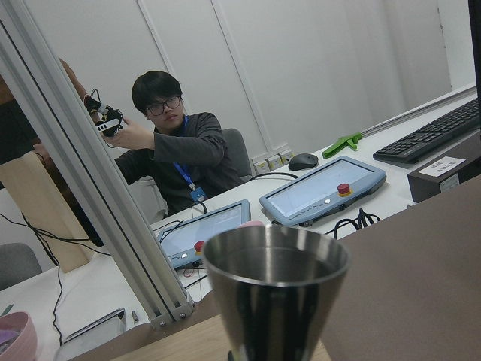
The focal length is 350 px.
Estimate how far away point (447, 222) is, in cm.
51.6
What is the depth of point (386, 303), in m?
0.430
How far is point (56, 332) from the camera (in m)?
0.844
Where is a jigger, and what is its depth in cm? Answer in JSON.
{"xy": [276, 276], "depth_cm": 18.4}
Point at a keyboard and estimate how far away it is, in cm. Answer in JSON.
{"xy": [460, 120], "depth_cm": 96.2}
